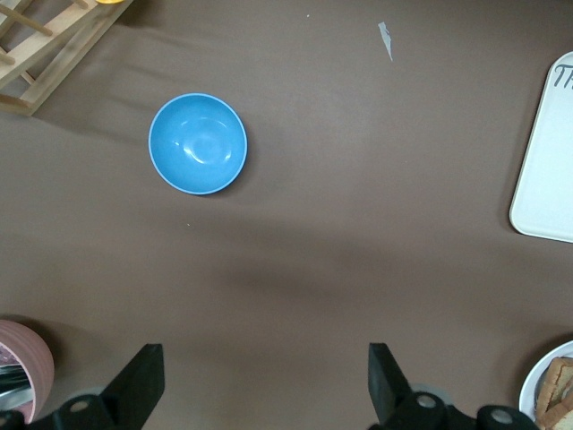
which is nearer, the spot at pixel (77, 403) or the spot at pixel (384, 322)
the spot at pixel (77, 403)
Let me know the depth of the spot at pixel (94, 150). Roughly is fine. Don't use digits.
five hundred twenty-two millimetres
Are the camera and the spot at pixel (47, 293) less than 300 millimetres apart? Yes or no?
no
Give the depth of the spot at pixel (267, 55) relative to the camera. Roughly is fine. Don't use digits.
four hundred ninety-four millimetres
How far off is the spot at pixel (280, 25) from whoever took this picture? Roughly is fine. Don't use digits.
four hundred eighty-eight millimetres
how far away is the spot at pixel (343, 147) from the camera in this shot
Roughly is fine. Don't use digits.
five hundred twelve millimetres
How far off is the spot at pixel (343, 147) from the spot at pixel (77, 403)? Roughly is fine. Don't use digits.
four hundred sixty-two millimetres
